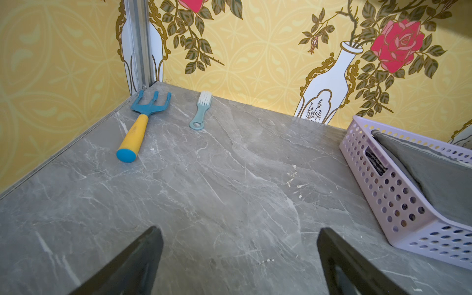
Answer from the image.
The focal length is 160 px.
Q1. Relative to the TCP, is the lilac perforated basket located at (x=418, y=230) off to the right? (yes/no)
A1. yes

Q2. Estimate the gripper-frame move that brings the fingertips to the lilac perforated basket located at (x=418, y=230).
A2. right: 23.0cm / down: 9.9cm / forward: 7.6cm

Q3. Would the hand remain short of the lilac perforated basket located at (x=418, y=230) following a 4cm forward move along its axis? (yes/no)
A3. yes

